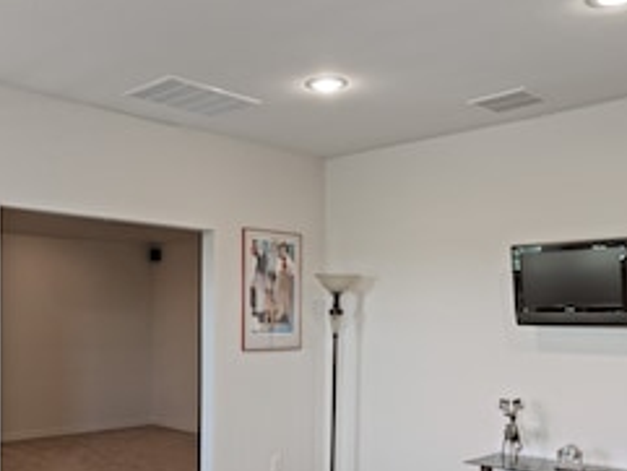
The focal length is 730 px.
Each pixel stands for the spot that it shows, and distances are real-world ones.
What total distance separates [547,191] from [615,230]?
1.57ft

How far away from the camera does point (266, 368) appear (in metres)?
5.22

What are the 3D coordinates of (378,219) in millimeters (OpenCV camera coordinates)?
(440, -82, 5508)

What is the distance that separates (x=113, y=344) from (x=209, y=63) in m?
6.14

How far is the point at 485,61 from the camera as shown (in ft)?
12.4

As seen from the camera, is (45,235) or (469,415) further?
(45,235)

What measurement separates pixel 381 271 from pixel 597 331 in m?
1.57

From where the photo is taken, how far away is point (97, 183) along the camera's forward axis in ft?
14.0

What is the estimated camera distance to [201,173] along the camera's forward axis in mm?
4908

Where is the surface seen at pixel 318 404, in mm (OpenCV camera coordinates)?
(17, 1332, 5582)

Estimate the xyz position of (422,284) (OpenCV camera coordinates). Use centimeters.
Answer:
(73, 37, 522)

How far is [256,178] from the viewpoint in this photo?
5.30 m

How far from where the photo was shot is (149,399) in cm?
935

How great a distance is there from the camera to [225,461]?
15.8 ft

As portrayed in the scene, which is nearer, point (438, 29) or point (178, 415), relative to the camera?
point (438, 29)

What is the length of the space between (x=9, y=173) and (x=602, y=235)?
11.1ft

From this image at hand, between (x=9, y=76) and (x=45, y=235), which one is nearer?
(x=9, y=76)

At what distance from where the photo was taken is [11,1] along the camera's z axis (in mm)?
2866

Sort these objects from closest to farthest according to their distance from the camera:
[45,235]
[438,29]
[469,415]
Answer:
1. [438,29]
2. [469,415]
3. [45,235]

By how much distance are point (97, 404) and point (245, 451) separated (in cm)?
441

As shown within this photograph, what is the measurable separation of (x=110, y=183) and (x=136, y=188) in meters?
0.19

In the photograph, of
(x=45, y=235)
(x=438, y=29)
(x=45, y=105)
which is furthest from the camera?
(x=45, y=235)

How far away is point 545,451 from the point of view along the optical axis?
14.8ft
